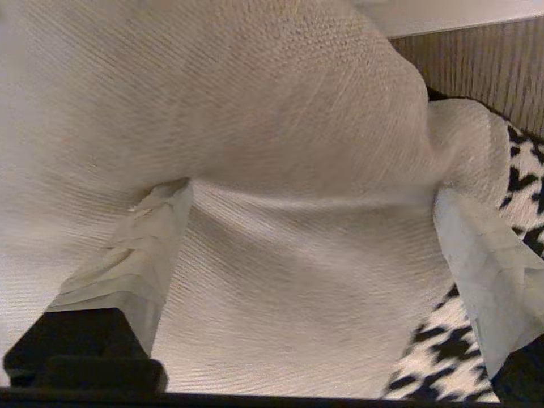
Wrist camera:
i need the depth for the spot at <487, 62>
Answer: The spot at <487, 62> is at a depth of 9.9 in.
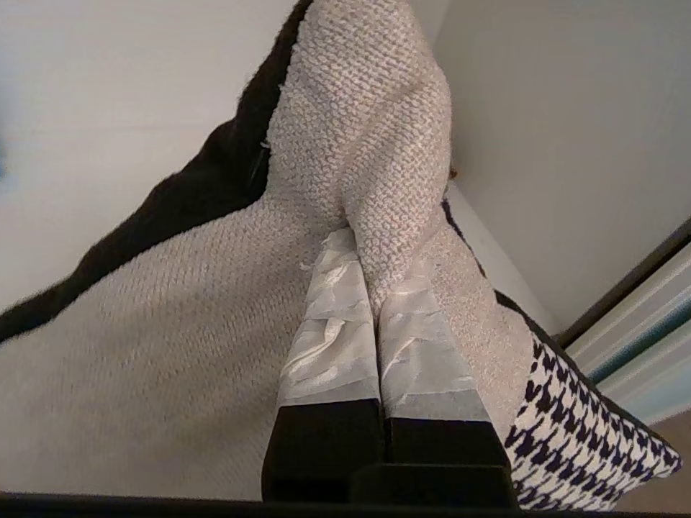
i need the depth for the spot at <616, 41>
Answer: The spot at <616, 41> is at a depth of 22.0 in.
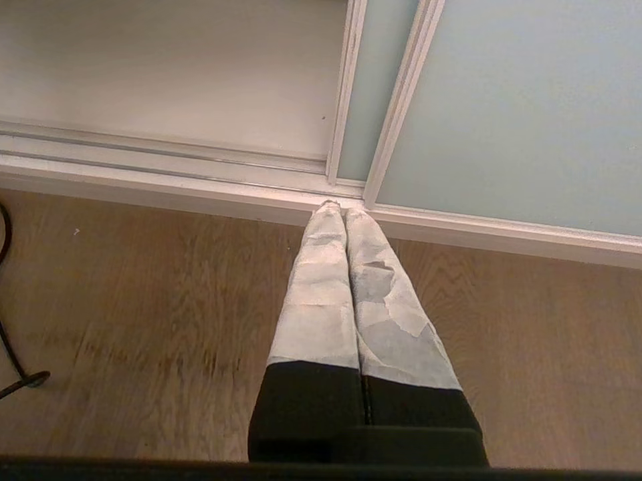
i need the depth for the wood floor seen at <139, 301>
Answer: The wood floor seen at <139, 301> is at a depth of 29.3 in.
